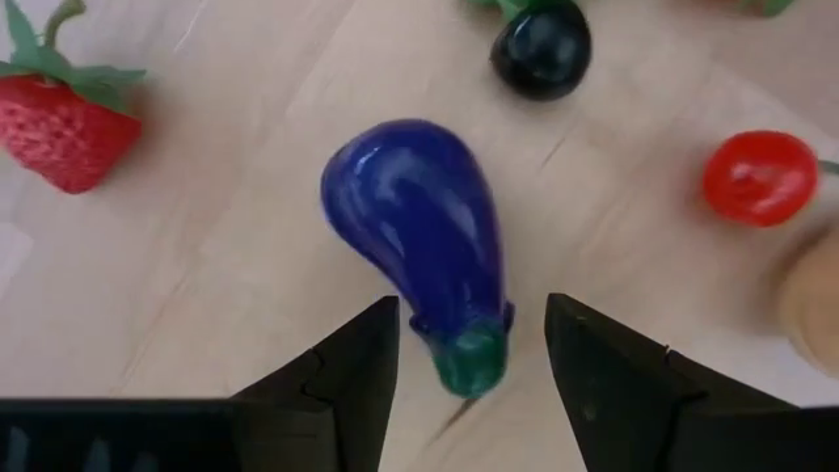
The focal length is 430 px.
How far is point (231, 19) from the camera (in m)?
0.122
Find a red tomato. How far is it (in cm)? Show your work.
Pixel: (758, 177)
Opposite edges: (756, 226), (764, 130)
Span in pixels = √((764 − 756)² + (226 − 130)²) = 96 px
Actual span ≈ 2.4 cm
Depth = focal length × actual span ÷ span in pixels = 430 × 2.4 ÷ 96 = 10.8 cm
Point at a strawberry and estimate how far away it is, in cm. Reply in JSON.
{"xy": [59, 112], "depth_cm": 10.3}
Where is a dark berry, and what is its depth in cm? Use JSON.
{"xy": [540, 47], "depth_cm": 10.4}
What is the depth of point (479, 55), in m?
0.122
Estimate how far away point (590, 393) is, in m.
0.082
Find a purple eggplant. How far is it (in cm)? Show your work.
Pixel: (420, 224)
Opposite edges: (362, 134), (507, 339)
Span in pixels = √((507 − 362)² + (339 − 134)²) = 251 px
Actual span ≈ 5.8 cm
Depth = focal length × actual span ÷ span in pixels = 430 × 5.8 ÷ 251 = 9.9 cm
